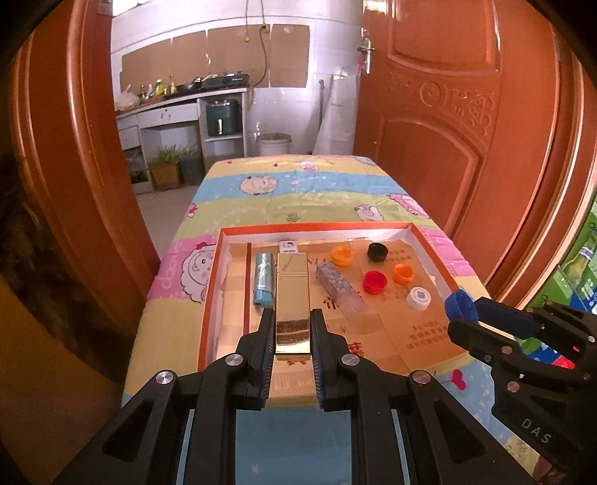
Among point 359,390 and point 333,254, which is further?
point 333,254

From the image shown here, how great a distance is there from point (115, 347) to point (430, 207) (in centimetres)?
91.1

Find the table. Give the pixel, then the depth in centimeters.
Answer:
(299, 187), 49.1 centimeters

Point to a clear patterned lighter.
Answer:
(340,289)

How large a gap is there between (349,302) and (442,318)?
0.419 ft

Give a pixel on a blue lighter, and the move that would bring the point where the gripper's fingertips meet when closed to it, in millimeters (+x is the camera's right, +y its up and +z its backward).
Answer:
(263, 278), offset (-37, 7, -143)

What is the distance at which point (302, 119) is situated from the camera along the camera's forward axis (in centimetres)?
188.8

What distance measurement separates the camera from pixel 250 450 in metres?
0.141

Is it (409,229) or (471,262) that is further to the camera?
(471,262)

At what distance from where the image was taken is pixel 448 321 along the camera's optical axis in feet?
0.755

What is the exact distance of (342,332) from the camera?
0.229 meters

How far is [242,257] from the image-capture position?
1.039 feet

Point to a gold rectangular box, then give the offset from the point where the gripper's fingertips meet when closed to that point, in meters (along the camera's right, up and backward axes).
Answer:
(293, 299), offset (0.000, 0.011, 0.009)

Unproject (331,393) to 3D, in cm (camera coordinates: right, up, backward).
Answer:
(1.3, -4.8, -6.9)

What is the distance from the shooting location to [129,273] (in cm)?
23.8

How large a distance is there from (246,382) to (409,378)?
59 mm

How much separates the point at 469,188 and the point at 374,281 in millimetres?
546

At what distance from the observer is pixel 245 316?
24.6 centimetres

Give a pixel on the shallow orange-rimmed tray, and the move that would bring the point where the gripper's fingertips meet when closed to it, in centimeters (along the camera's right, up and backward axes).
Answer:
[209, 299], offset (-9.0, -1.2, -10.1)

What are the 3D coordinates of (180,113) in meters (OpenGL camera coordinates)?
(-0.819, 1.019, -1.272)

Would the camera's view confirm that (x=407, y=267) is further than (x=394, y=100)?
No

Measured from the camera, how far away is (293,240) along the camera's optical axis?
340mm
